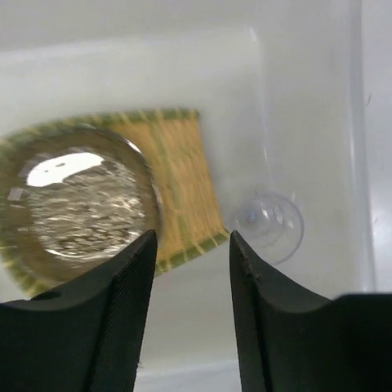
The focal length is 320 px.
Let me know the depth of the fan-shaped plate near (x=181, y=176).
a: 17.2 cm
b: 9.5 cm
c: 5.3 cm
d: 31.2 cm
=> d
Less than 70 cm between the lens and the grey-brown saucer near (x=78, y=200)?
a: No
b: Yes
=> b
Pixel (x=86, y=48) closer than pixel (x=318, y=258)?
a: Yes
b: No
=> a
